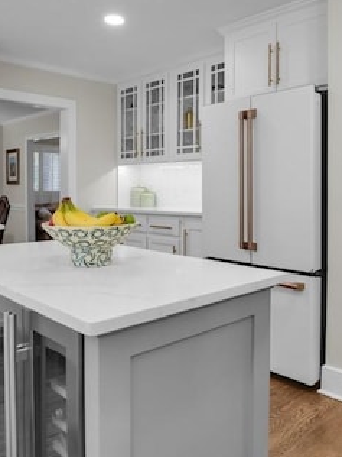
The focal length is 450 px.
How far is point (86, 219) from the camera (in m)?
1.559
